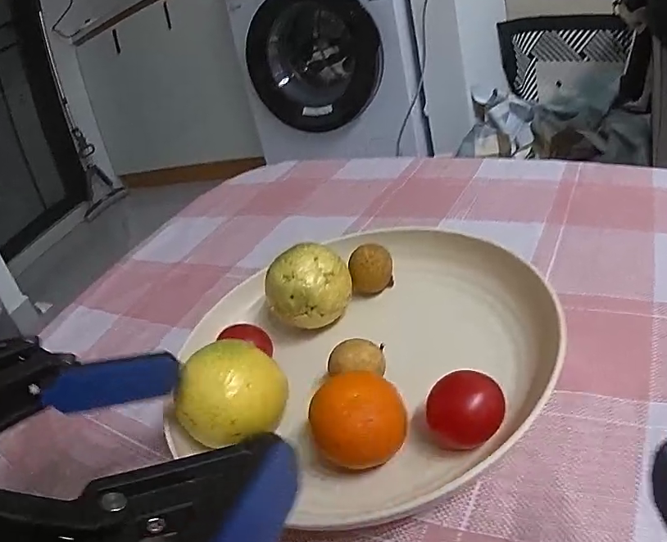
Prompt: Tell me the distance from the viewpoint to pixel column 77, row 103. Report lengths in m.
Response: 2.18 m.

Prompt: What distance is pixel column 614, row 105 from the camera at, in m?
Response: 1.40 m.

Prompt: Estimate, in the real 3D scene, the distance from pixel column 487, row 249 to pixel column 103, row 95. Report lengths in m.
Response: 2.42 m.

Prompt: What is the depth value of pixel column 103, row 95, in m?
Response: 2.16 m.

